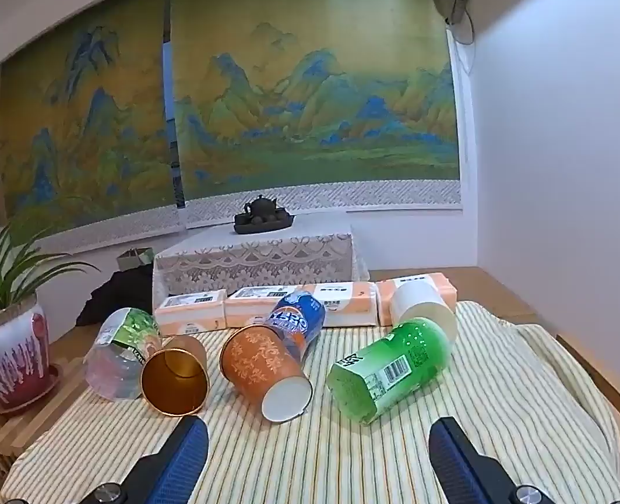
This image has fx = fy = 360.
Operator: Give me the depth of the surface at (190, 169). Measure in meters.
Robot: 1.867 meters
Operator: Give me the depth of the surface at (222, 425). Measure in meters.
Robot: 0.310 meters
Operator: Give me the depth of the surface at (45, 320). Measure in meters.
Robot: 0.423 meters
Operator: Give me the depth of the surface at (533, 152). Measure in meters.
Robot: 1.180 meters
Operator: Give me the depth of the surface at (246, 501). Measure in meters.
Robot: 0.214 meters
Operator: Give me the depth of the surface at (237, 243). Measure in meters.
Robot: 1.246 meters
